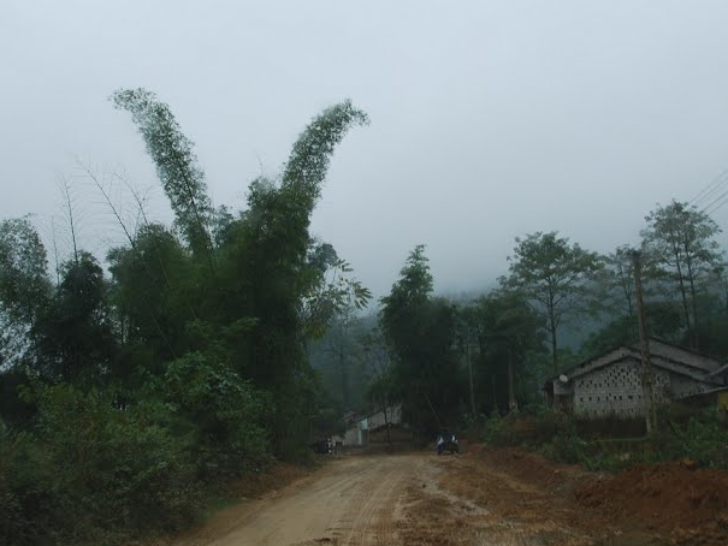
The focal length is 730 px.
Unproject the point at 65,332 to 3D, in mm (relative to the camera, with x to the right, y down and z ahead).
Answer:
(-9079, 1807, 21907)

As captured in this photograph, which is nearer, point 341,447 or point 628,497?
point 628,497

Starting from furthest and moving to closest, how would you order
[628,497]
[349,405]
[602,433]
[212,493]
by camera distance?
[349,405] → [602,433] → [212,493] → [628,497]

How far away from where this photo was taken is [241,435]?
18.3 meters

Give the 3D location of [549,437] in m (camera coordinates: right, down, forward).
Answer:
(6.78, 6.01, 27.62)

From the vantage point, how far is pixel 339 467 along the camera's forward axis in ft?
98.3

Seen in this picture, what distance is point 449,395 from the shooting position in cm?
4606

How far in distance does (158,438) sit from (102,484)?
1.25 metres

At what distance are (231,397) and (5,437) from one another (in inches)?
318

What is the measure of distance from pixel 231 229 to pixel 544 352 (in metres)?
32.1

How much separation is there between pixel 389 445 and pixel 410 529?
3715cm

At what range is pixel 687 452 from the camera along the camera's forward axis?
14.8 metres

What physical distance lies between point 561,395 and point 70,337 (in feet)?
83.5

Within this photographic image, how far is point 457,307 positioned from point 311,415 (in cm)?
2067

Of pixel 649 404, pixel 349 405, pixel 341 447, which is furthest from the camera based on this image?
pixel 349 405

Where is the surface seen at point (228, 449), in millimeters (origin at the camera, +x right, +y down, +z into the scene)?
(-3364, 4319, 18125)

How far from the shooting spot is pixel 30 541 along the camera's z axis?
938 cm

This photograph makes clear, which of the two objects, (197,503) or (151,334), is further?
(151,334)

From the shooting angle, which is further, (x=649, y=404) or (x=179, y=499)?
(x=649, y=404)

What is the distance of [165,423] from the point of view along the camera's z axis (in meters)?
14.9

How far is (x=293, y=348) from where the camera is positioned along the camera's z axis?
21737 mm

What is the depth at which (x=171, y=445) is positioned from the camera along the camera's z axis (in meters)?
12.4

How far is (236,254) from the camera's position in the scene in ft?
64.9
